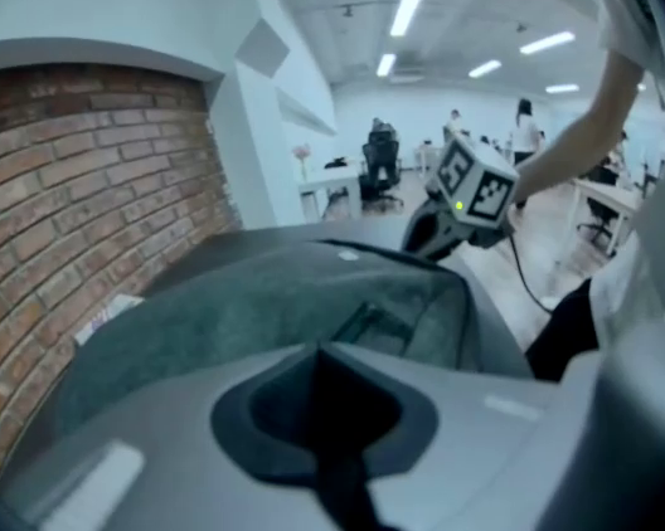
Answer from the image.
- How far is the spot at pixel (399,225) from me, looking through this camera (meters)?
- 0.513 meters
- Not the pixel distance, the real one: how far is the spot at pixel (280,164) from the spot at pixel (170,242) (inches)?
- 27.0 inches
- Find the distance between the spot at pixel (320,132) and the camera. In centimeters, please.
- 290.8 centimeters
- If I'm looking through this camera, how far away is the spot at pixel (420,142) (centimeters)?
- 409.8 centimeters
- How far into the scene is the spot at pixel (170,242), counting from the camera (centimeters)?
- 49.1 centimeters
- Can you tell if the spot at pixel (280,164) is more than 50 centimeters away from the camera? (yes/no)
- Yes
